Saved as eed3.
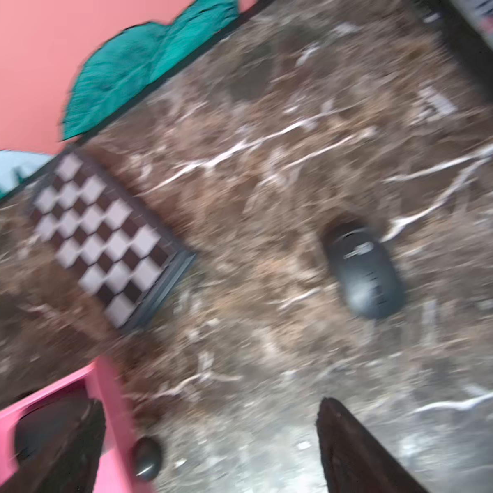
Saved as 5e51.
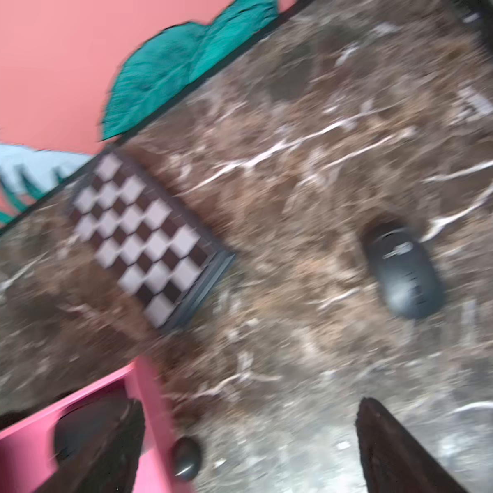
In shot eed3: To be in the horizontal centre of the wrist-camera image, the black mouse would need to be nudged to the left.
